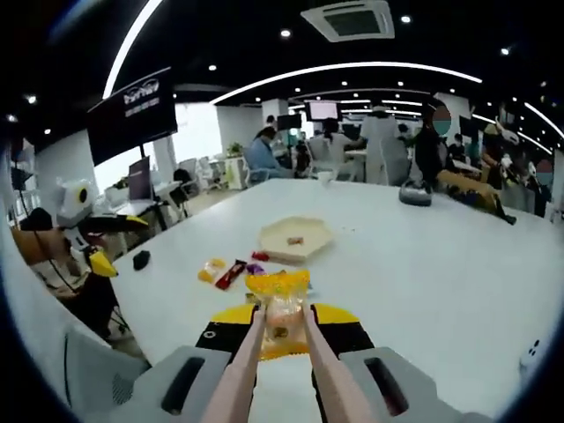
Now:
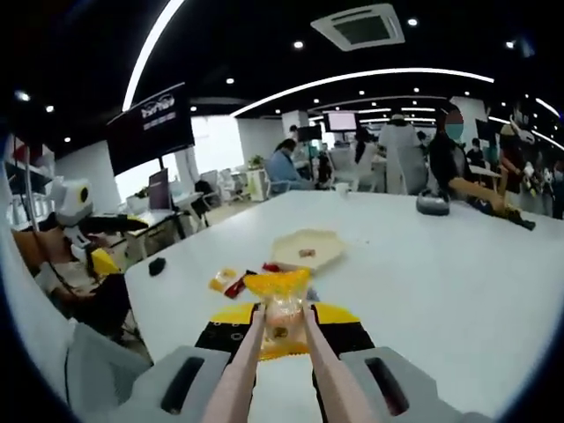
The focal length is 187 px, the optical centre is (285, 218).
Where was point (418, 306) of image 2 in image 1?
[407, 291]
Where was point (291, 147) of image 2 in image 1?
[271, 135]
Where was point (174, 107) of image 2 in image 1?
[158, 92]
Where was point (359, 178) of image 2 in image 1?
[338, 167]
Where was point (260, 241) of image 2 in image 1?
[245, 230]
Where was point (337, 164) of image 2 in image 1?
[315, 153]
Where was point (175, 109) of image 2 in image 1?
[159, 95]
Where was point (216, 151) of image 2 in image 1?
[194, 138]
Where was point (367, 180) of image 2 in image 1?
[346, 169]
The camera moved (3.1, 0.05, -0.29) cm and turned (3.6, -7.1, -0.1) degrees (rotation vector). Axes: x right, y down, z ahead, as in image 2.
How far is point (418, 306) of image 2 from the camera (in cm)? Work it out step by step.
Match in image 1: (407, 291)
Lens distortion: too large to triangulate
Estimated depth ≈ 26.2 cm
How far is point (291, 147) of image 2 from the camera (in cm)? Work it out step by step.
Match in image 1: (271, 135)
Lens distortion: small
With the camera's turn undone = (271, 135) rotated by (-3.6, 7.1, 0.1) degrees = (294, 149)
Parallax in x = 294 - 291 = 3 px, too small to triangulate
Estimated depth ≈ 254.3 cm
